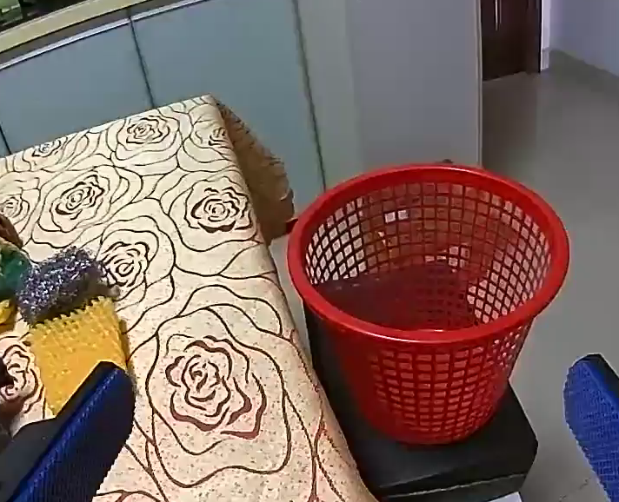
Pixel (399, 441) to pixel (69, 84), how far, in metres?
about 1.02 m
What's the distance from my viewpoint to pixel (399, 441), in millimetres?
about 453 mm
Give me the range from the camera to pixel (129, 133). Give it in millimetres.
about 612 mm
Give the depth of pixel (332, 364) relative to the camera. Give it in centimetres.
about 51 cm
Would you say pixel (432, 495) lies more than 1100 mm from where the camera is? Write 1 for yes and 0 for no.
0
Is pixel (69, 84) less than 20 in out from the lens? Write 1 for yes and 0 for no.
0
